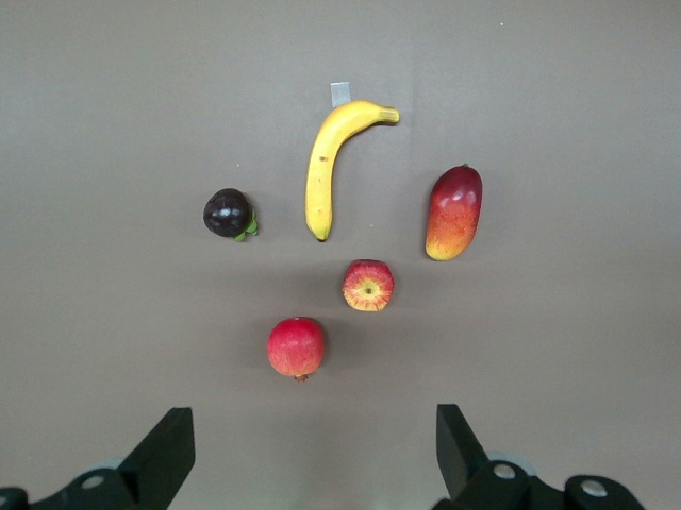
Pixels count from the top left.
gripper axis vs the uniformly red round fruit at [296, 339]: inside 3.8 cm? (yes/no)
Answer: no
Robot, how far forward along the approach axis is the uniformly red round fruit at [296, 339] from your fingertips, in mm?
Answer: 359 mm forward.
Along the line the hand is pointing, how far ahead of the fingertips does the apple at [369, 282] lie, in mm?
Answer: It's 352 mm.
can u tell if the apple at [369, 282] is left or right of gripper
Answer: I'm going with right.
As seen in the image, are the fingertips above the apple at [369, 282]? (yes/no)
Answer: No.
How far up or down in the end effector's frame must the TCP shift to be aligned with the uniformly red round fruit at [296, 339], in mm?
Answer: Move the gripper 72 mm down.
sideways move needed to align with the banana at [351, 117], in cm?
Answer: About 1.9 cm to the right, I think.
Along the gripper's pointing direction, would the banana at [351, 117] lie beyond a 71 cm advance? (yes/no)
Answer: no
